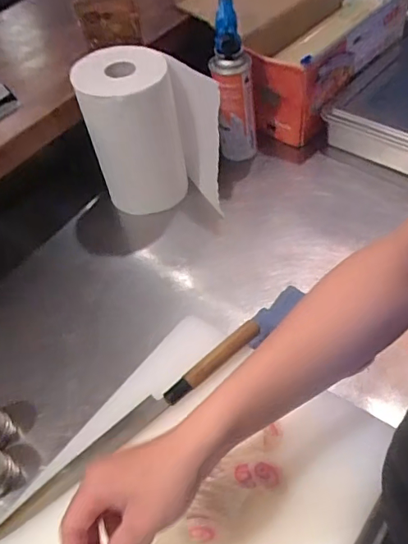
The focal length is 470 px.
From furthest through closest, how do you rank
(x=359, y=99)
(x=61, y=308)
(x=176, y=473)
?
(x=359, y=99)
(x=61, y=308)
(x=176, y=473)

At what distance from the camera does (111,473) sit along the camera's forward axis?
0.340 metres

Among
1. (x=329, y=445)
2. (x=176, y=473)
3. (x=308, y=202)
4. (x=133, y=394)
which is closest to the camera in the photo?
(x=176, y=473)

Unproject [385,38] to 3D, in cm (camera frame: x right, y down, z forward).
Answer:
(33.3, -42.2, 87.3)

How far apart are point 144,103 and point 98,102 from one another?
59 mm

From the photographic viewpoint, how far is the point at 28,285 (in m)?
0.702

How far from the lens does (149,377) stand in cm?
54.0

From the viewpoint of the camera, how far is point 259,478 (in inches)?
17.06

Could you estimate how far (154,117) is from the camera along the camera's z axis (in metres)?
0.693

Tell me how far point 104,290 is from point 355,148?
47.5cm

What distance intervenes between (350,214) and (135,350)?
0.394 metres

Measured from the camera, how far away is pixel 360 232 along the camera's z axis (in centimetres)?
71.0

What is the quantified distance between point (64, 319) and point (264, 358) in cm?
38.6

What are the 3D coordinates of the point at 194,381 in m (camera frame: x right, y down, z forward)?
(-0.009, 0.123, 0.520)

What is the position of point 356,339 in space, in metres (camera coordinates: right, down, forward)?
(0.126, 0.056, 0.372)

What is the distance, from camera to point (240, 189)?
795mm

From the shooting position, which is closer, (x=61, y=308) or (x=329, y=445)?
(x=329, y=445)

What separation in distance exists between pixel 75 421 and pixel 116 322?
5.72 inches

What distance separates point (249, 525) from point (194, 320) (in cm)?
25.7

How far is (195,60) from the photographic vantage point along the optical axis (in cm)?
84.5

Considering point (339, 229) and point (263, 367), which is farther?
point (339, 229)

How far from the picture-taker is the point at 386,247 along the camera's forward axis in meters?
0.385
